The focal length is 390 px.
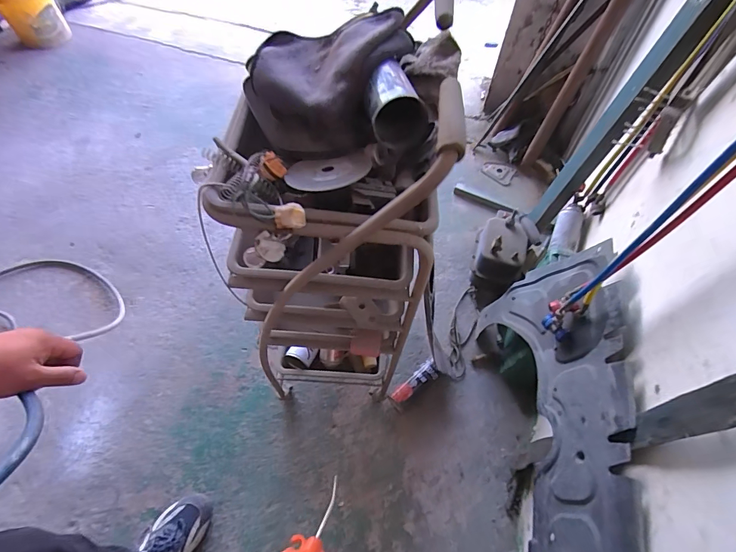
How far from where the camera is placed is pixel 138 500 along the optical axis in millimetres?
937

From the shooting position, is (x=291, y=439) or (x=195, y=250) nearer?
(x=291, y=439)

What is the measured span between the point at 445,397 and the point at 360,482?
0.316 meters

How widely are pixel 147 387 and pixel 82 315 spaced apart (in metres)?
0.352

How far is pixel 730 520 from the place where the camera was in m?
0.400

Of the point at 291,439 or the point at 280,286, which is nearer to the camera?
the point at 280,286

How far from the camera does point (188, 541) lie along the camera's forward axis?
2.792ft

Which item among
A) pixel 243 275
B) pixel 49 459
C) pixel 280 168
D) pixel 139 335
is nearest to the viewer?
pixel 280 168

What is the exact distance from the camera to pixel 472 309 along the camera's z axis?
4.073 feet

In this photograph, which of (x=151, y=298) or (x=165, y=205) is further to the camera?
(x=165, y=205)

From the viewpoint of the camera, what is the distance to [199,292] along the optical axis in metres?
1.258

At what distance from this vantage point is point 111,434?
102.0cm

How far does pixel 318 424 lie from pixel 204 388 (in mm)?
342

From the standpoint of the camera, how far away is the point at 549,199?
113.2 cm

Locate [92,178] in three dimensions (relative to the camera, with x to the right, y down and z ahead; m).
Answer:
(-1.085, -0.384, 1.522)

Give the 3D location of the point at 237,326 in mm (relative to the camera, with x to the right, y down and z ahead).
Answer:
(-400, 157, 1186)

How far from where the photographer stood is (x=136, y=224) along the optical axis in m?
1.395

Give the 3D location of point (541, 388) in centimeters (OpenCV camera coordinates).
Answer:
(36.3, 23.6, 80.5)

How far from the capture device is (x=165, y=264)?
1312 mm

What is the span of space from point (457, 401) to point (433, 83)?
85.2cm

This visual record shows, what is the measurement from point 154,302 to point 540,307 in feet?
3.712

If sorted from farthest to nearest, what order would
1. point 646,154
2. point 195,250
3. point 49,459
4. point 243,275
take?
1. point 195,250
2. point 49,459
3. point 646,154
4. point 243,275

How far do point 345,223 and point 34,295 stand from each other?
51.34 inches
